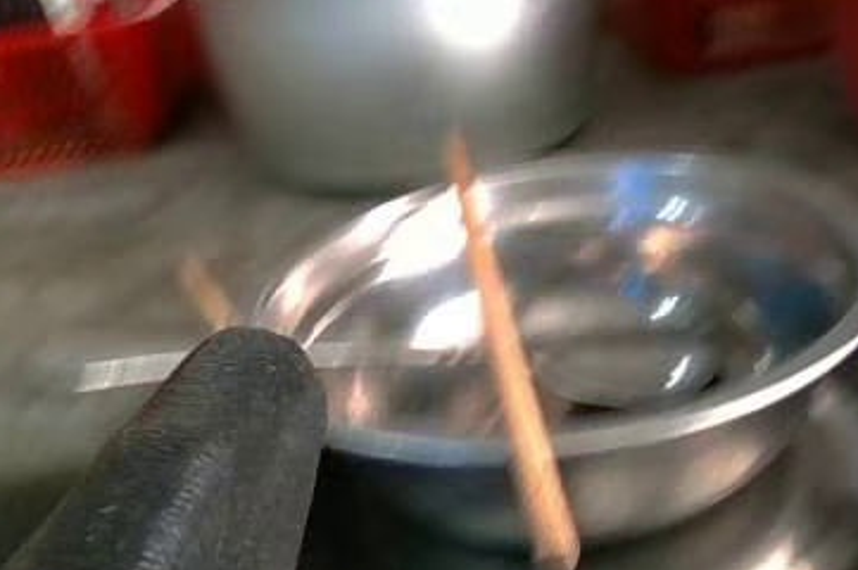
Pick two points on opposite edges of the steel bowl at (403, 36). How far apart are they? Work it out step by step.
Physical span: about 18.5 cm
Edge pixels: (212, 58), (592, 16)
Span in pixels = sqrt((592 - 212)^2 + (58 - 16)^2) = 382 px
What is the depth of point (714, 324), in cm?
24.6
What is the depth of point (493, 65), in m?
0.43
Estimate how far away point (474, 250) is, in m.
0.24
